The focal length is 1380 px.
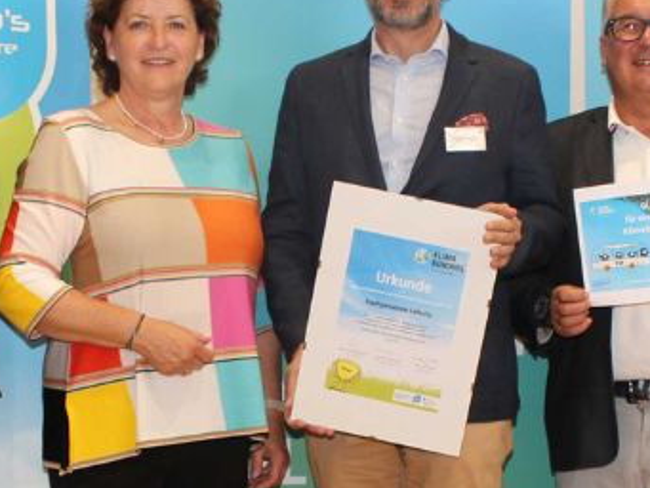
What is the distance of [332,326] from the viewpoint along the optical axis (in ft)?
9.74

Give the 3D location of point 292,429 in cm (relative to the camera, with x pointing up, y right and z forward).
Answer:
(-44, -8, 325)

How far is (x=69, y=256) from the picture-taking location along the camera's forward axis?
9.48ft

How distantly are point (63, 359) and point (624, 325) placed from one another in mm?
1304

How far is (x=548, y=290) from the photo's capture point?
3.25 metres

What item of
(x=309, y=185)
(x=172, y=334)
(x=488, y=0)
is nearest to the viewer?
(x=172, y=334)

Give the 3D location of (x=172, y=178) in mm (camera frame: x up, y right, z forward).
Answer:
(136, -316, 2852)

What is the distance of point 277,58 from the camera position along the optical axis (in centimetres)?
365

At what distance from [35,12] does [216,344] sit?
1.11 m

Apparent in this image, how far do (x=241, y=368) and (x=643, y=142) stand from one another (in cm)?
117

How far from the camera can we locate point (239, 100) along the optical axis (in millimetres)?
3636

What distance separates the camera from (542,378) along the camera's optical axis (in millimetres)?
3725

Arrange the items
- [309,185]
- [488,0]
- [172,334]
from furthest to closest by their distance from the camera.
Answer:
[488,0] → [309,185] → [172,334]

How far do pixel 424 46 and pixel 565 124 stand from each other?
17.4 inches

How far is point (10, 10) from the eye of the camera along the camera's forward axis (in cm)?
342

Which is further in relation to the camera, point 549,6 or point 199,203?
point 549,6

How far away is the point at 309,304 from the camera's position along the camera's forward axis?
3.06 m

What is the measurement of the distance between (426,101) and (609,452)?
906 mm

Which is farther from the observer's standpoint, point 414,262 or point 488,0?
point 488,0

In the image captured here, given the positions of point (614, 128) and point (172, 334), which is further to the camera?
point (614, 128)

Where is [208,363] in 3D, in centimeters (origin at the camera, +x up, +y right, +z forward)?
(-24, -24, 280)

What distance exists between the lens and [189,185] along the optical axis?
287 centimetres

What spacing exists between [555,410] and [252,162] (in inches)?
36.9
